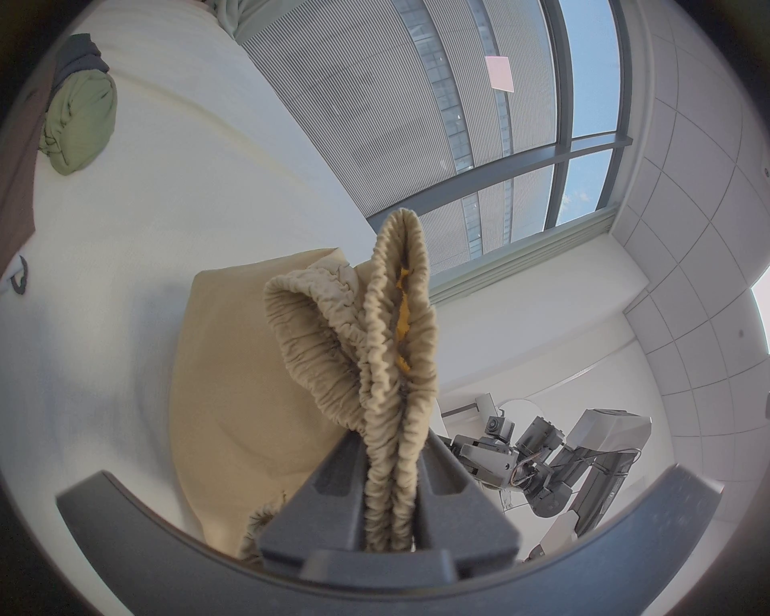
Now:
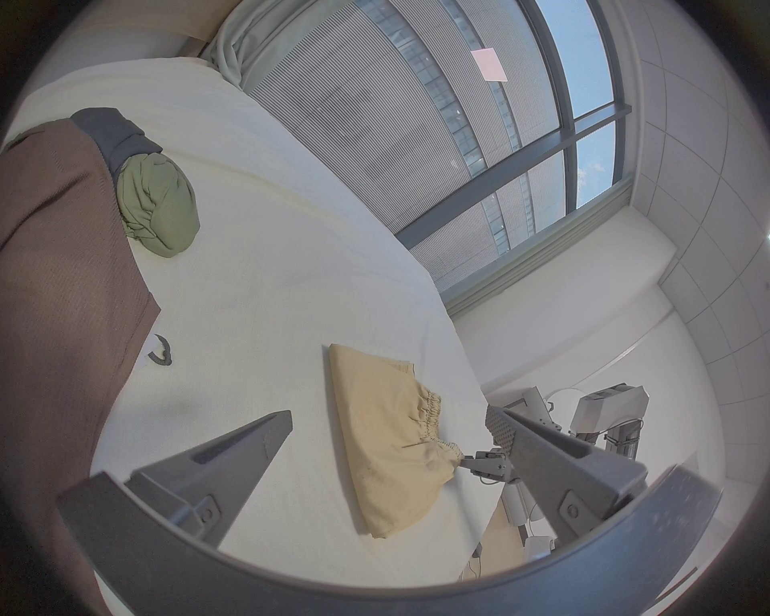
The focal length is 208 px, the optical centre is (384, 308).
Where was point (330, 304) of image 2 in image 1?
[245, 262]
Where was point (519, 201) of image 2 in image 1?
[500, 209]
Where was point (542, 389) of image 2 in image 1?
[495, 396]
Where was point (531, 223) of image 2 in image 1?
[507, 232]
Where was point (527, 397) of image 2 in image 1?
[480, 402]
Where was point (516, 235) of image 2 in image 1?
[491, 243]
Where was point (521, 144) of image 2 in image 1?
[513, 153]
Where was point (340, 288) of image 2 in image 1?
[268, 247]
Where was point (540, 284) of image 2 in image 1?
[506, 295]
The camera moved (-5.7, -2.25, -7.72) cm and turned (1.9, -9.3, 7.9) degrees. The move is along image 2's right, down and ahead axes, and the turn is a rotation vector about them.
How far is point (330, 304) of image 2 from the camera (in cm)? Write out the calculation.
In image 1: (245, 262)
Lens distortion: too large to triangulate
Depth ≈ 34.7 cm
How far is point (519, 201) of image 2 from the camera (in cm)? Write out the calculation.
In image 1: (500, 209)
Lens distortion: too large to triangulate
Depth ≈ 136.8 cm
